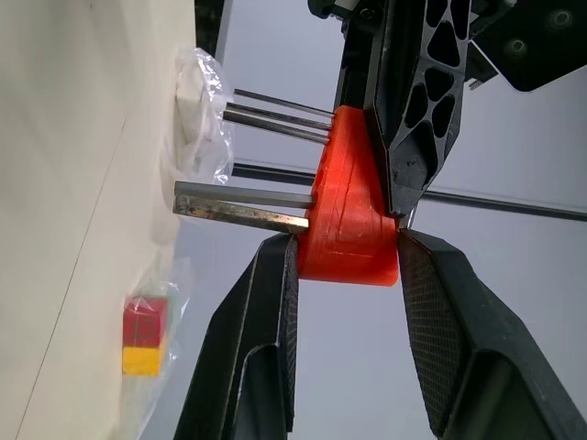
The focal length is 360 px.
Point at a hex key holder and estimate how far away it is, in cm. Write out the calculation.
Location: (348, 221)
Opposite edges: (347, 282), (354, 108)
Size in pixels = sqrt((354 - 347)**2 + (282 - 108)**2) = 174 px
True size ~ 4.9 cm
Depth = focal length * true size / size in pixels = 360 * 4.9 / 174 = 10.1 cm
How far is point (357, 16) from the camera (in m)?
0.12
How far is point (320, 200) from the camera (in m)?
0.10
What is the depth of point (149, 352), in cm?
37.4
